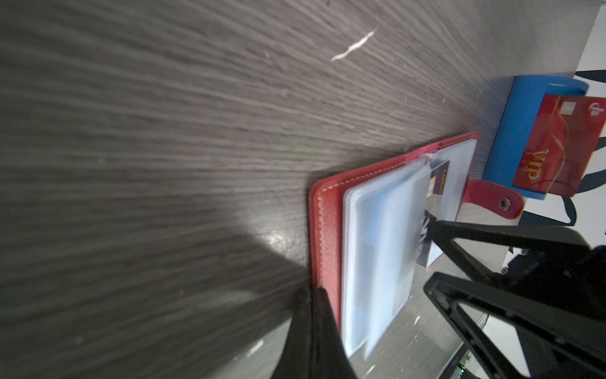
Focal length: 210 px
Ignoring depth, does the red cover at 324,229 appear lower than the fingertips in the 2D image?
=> No.
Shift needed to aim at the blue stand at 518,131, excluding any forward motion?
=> Shift it 20 centimetres to the right and 4 centimetres up.
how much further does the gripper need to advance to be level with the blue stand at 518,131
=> The blue stand at 518,131: 14 centimetres.
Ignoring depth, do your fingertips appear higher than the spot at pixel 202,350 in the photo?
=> Yes.
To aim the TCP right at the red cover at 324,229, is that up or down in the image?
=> Shift up.
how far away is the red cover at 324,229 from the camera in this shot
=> The red cover at 324,229 sits about 8 centimetres away.
